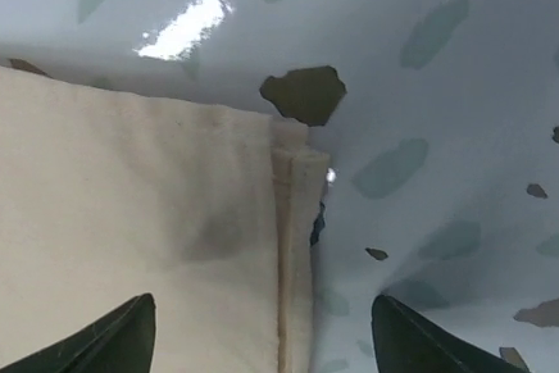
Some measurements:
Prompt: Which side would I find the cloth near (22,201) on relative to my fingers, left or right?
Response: left

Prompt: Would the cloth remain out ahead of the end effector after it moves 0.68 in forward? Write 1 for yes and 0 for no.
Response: 1

